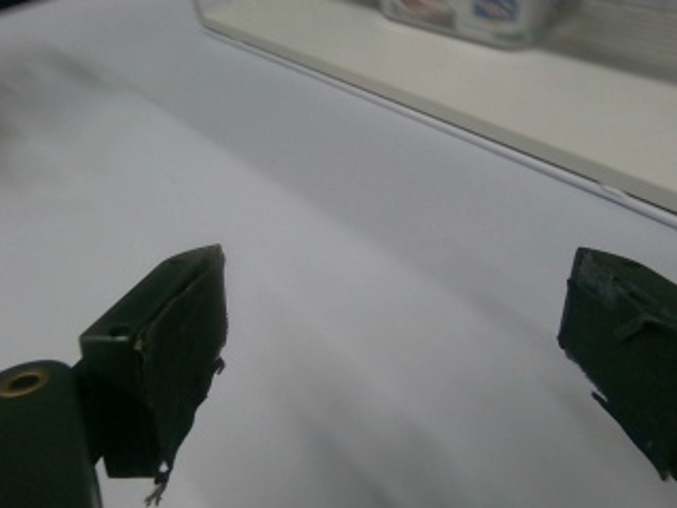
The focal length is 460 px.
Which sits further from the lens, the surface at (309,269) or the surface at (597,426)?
the surface at (309,269)
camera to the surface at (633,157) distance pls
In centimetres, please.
~19.1 centimetres
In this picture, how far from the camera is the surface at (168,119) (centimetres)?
~29.3 centimetres
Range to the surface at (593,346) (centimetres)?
~8.6 centimetres
